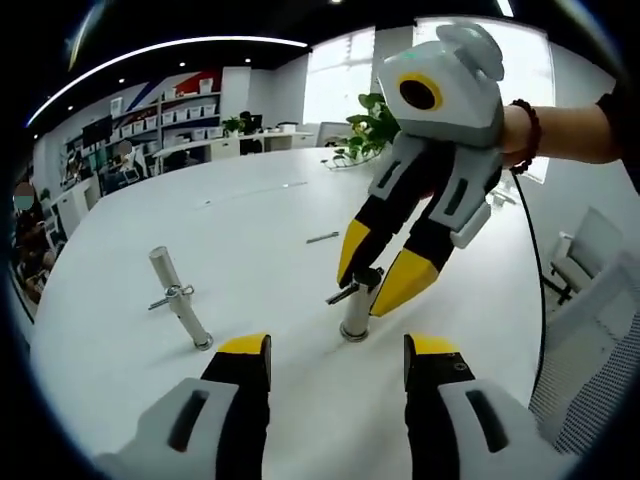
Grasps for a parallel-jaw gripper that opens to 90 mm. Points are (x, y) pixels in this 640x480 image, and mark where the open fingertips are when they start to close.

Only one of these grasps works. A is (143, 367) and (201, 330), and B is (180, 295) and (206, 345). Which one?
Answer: B

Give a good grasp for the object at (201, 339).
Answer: [[170, 333], [212, 301]]

